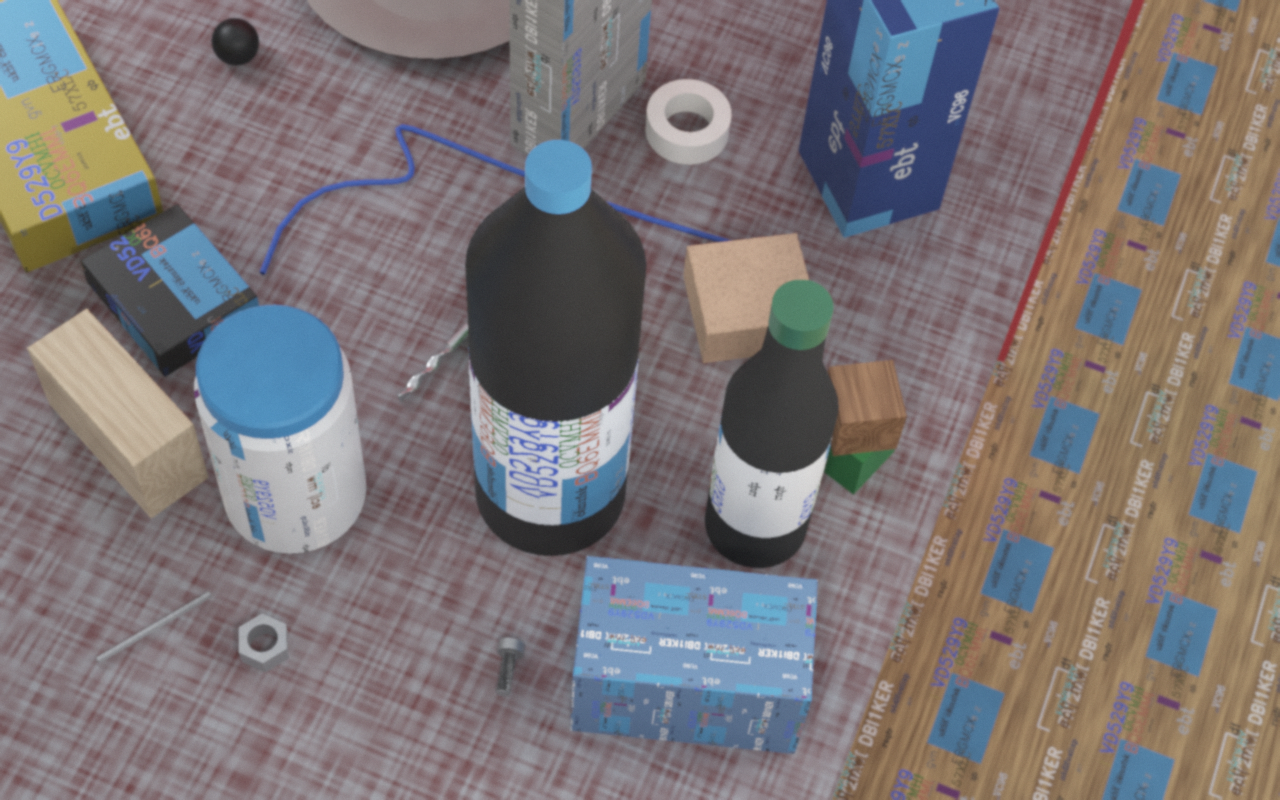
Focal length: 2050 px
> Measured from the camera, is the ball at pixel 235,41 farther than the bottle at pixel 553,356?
Yes.
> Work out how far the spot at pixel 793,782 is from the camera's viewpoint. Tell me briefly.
The camera is 1.1 m from the spot at pixel 793,782.
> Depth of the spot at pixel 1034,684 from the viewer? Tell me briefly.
I'd estimate 2.0 m.
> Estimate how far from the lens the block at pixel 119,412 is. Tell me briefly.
Around 1.1 m.
